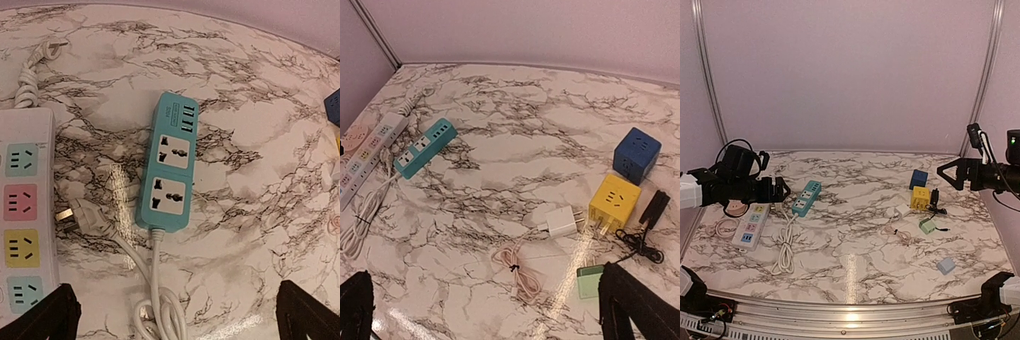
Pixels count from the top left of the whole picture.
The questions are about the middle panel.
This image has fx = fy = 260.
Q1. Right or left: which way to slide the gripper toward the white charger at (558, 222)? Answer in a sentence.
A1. Compared with the jaws, the white charger at (558, 222) is off to the right.

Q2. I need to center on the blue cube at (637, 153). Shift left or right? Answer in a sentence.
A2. Aligning the TCP with the blue cube at (637, 153) requires a shift to the right.

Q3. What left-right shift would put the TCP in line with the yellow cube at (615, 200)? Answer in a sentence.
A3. The sideways correction needed to align the end effector with the yellow cube at (615, 200) is 18.7 cm right.

